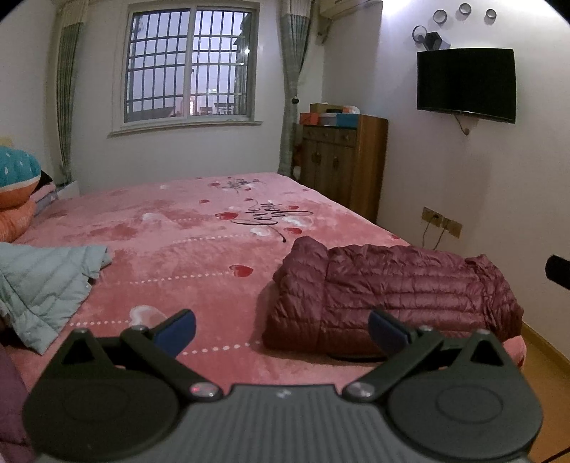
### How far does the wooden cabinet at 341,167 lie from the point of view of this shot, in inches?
The depth is 74.8 inches.

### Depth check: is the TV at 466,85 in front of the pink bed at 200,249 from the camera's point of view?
no

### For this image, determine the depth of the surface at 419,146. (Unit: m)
1.479 meters from the camera.

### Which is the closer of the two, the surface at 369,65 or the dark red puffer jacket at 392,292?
The dark red puffer jacket at 392,292 is nearer.

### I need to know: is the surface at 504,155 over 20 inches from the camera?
yes

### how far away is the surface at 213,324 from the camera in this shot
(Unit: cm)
Approximately 44.7 centimeters.

